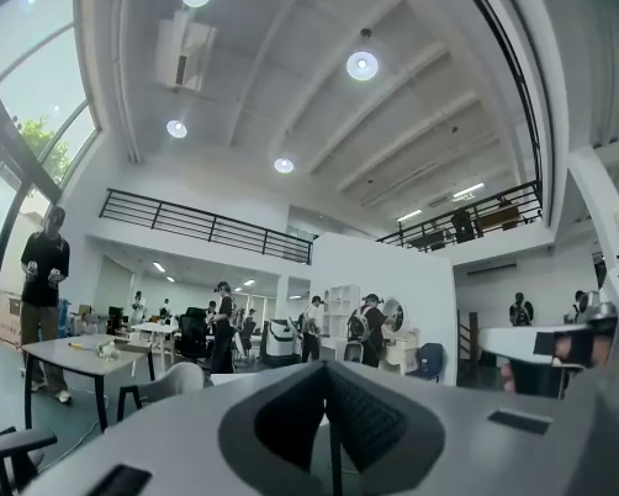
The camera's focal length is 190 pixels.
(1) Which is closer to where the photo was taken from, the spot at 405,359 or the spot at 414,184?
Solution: the spot at 405,359
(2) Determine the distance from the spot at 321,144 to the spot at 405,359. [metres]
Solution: about 5.9 m
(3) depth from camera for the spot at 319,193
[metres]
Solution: about 6.7 m
